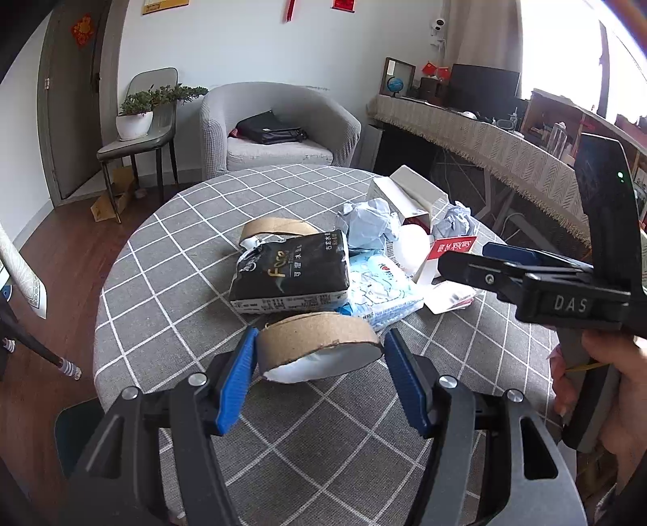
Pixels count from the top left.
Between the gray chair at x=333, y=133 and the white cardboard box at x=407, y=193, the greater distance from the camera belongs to the gray chair.
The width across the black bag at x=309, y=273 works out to 0.069 m.
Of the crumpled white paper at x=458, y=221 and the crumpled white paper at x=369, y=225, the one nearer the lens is the crumpled white paper at x=369, y=225.
